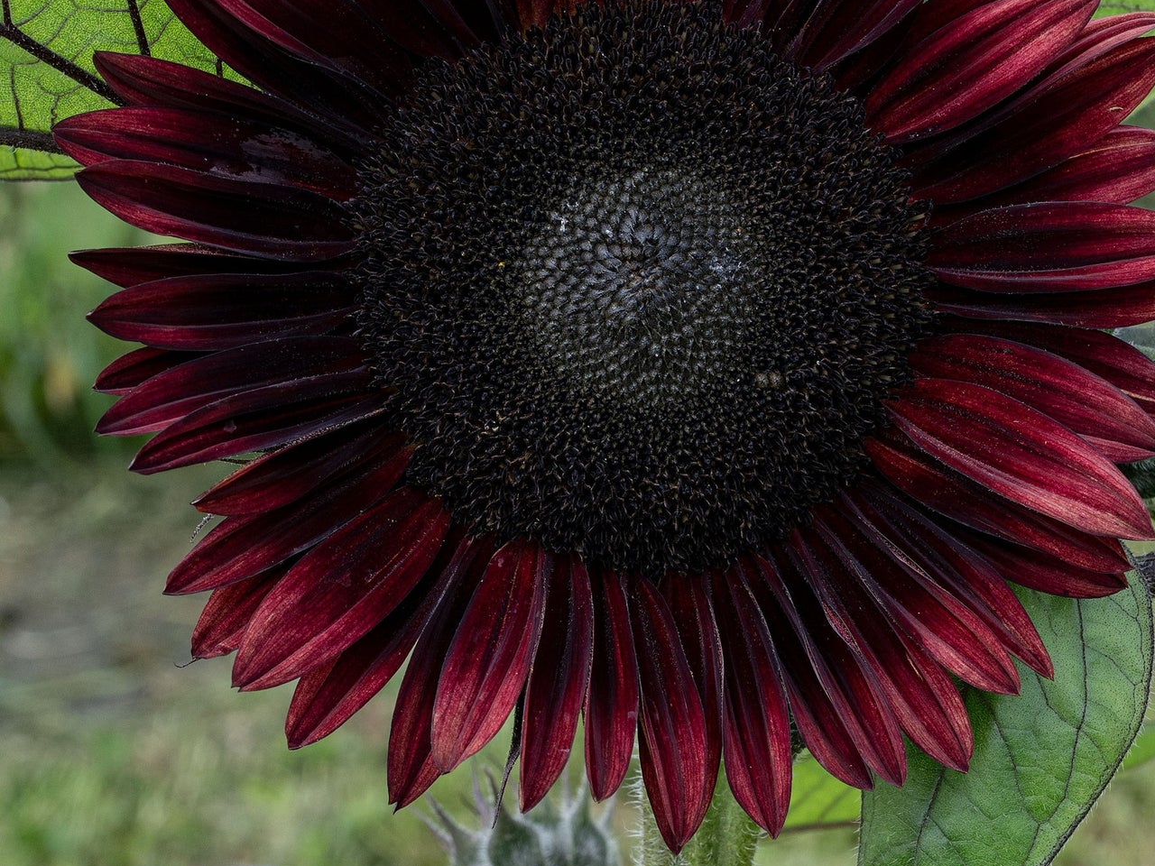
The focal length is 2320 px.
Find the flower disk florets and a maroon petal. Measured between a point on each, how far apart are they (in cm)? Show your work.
Flower disk florets: pixel (638, 285), depth ~ 29.7 cm
Maroon petal: pixel (207, 147), depth ~ 28.9 cm
Difference in the image plane ~ 5.6 cm
Depth difference = 29.7 - 28.9 = 0.8 cm
Straight-line distance = sqrt(difference in the image plane**2 + depth difference**2) = sqrt(5.6**2 + 0.8**2) = 5.7 cm
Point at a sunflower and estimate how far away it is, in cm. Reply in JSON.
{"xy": [636, 283], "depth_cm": 29.7}
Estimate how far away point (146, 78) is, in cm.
28.5
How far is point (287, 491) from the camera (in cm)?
29.2
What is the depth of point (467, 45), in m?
0.307
